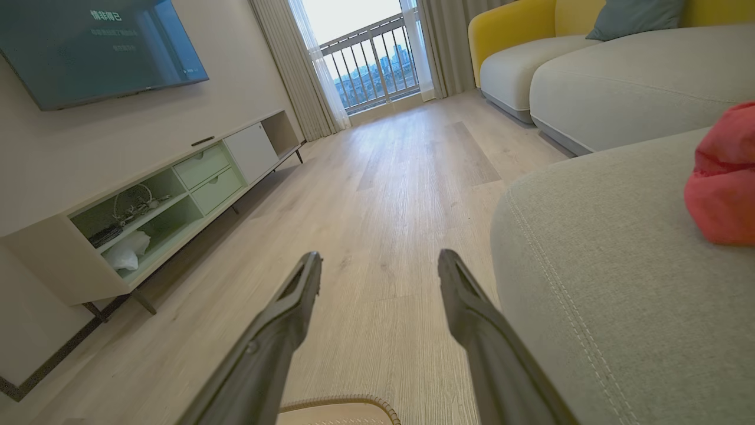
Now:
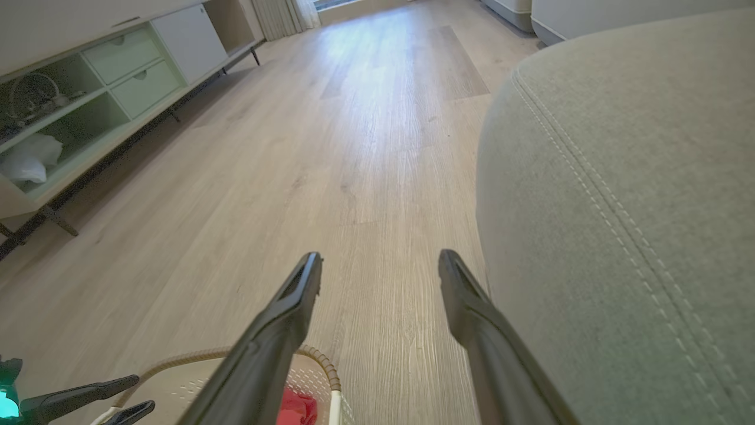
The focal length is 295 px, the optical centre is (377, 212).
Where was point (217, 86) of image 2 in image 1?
[268, 182]
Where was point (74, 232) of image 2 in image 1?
[153, 311]
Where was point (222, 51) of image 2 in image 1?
[274, 155]
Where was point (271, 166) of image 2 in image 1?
[319, 250]
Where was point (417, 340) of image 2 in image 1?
[457, 396]
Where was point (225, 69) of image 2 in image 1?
[275, 168]
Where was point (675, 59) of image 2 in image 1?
[592, 184]
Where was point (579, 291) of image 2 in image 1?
[535, 323]
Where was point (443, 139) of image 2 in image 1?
[465, 221]
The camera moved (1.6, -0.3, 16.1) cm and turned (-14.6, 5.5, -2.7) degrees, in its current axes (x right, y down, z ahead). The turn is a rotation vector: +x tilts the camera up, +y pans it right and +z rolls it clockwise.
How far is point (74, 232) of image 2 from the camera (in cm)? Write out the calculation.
Same point in image 1: (153, 311)
Lens distortion: too large to triangulate
Depth by eye ≈ 100.2 cm
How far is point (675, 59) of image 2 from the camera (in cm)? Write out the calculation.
Same point in image 1: (592, 184)
Lens distortion: too large to triangulate
Depth by eye ≈ 20.4 cm
